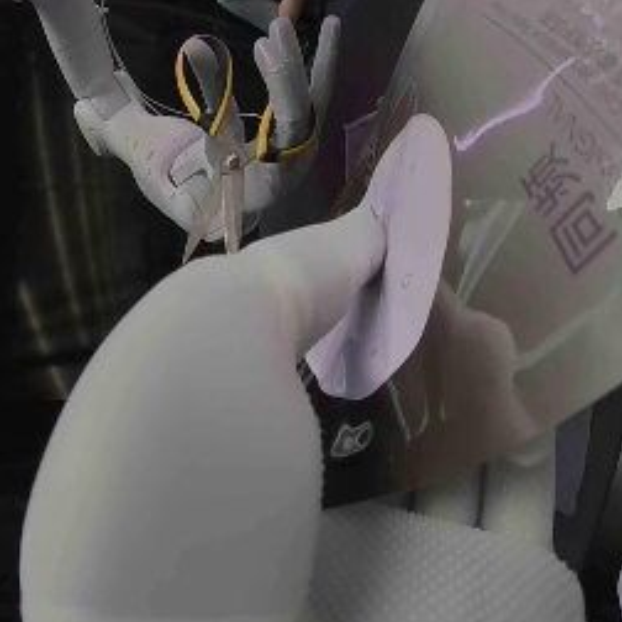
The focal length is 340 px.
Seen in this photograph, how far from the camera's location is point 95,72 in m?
0.36

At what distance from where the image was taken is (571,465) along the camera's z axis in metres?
0.17

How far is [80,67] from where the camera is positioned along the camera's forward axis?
35.0 cm

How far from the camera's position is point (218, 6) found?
3.456 ft

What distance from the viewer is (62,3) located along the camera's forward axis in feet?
0.95

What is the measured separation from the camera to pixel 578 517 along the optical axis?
0.16 m

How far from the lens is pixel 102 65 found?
367mm
